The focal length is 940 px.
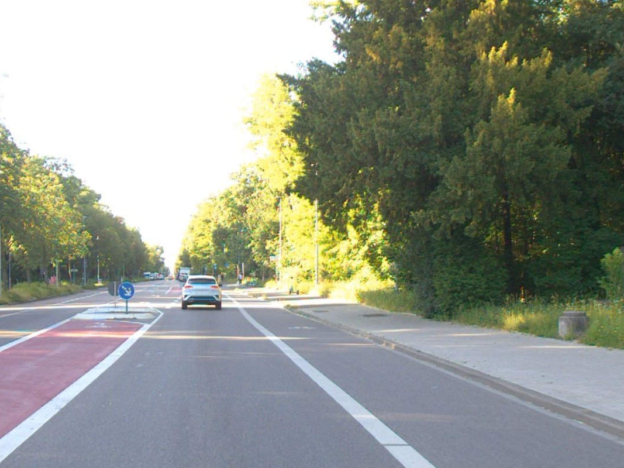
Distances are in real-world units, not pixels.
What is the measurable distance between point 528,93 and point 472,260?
5.14 metres

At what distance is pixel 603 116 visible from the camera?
2863 centimetres

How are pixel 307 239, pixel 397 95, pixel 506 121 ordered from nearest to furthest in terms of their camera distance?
pixel 506 121, pixel 397 95, pixel 307 239

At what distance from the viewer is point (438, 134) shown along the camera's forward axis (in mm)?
25335

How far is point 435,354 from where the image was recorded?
17044 mm

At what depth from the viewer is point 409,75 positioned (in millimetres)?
27190

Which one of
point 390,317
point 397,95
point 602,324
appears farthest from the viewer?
point 390,317

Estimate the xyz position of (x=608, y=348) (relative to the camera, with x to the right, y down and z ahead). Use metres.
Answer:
(5.33, 1.96, 17.30)

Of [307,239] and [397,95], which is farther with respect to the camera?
[307,239]

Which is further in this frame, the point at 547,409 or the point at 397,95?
the point at 397,95

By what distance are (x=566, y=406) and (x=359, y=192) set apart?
63.8 ft

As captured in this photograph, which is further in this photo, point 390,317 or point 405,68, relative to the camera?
point 390,317

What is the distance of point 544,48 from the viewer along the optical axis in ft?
91.7

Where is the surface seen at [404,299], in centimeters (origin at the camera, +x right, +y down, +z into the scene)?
(336, 228, 3467)

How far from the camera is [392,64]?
26703 millimetres

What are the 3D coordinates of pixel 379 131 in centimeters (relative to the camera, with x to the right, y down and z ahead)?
(169, -248, 2415)

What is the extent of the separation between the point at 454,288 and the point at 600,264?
4.26 meters

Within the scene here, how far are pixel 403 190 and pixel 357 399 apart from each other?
14.7 metres

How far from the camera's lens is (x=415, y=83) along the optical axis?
26.8m

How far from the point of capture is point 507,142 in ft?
78.5

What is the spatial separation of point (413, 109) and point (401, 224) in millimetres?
5731

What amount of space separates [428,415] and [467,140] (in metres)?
14.7

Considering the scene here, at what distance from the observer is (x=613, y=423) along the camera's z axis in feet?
31.8
